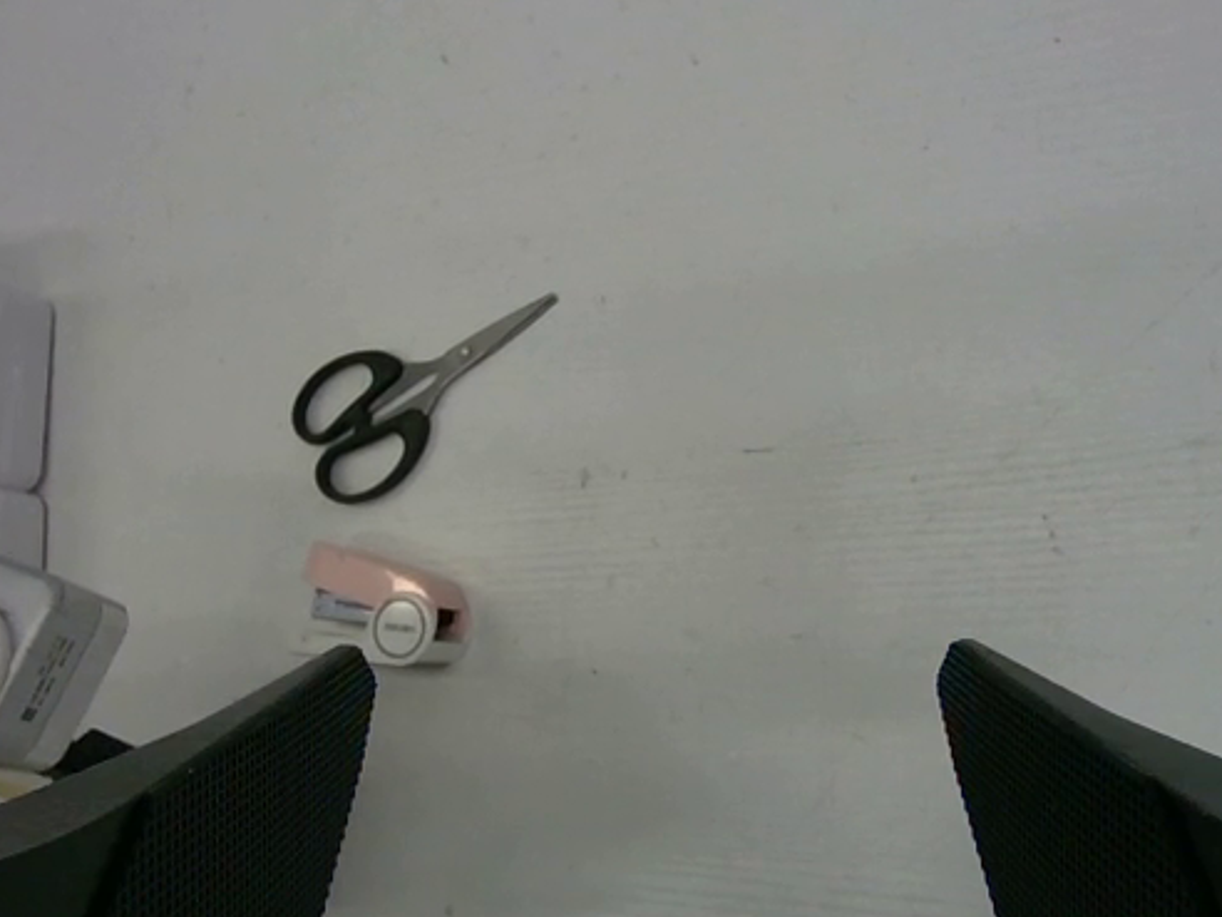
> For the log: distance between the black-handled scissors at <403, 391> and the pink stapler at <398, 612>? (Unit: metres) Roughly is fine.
0.09 metres
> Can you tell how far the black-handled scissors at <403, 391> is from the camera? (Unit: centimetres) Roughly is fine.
37 centimetres
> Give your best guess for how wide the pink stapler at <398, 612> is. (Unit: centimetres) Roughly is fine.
4 centimetres
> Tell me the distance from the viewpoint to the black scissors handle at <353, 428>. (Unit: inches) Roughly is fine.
15 inches
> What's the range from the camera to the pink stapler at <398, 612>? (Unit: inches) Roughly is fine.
13 inches
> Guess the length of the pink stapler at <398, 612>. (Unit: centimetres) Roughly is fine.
6 centimetres
